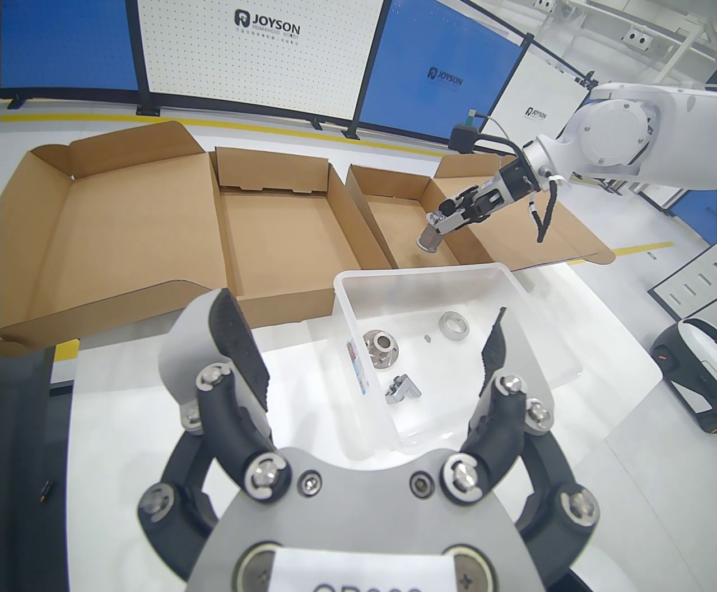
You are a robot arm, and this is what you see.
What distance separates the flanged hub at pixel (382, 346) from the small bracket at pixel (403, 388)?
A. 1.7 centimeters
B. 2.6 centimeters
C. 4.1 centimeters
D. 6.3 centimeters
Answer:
D
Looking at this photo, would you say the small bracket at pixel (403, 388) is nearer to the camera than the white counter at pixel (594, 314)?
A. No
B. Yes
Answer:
B
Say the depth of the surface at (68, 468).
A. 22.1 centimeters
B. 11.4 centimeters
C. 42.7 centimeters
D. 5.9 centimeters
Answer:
A
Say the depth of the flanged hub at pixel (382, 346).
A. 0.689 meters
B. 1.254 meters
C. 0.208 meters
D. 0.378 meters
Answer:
D
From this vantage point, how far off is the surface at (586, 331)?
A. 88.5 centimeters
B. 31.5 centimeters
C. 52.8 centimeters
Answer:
C
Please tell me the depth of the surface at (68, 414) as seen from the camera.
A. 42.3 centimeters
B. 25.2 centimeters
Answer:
B
